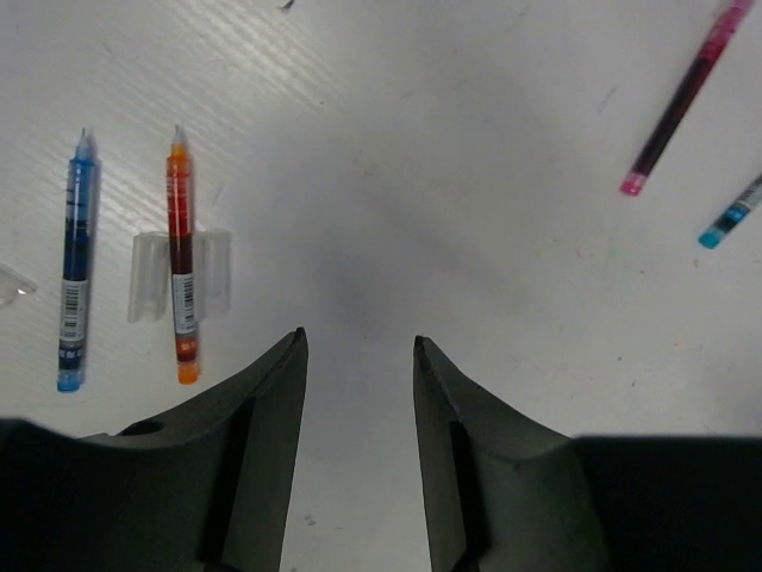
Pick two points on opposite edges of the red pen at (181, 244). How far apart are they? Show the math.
Actual size ≈ 12.4 cm
Edge pixels: (178, 126), (185, 384)
Size in pixels = √((185 − 178)² + (384 − 126)²) = 258 px
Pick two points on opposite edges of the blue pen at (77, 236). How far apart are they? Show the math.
Actual size ≈ 12.2 cm
Edge pixels: (67, 391), (85, 130)
Size in pixels = √((85 − 67)² + (391 − 130)²) = 262 px
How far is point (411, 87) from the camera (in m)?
0.219
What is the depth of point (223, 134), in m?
0.208
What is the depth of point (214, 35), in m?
0.195
